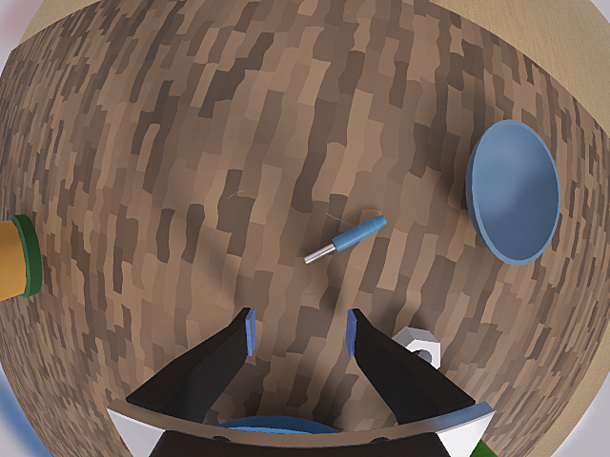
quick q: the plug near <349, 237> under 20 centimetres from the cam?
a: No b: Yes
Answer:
b: Yes
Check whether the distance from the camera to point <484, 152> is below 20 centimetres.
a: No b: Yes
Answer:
b: Yes
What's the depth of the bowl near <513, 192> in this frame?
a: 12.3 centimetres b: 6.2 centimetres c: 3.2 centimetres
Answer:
a: 12.3 centimetres
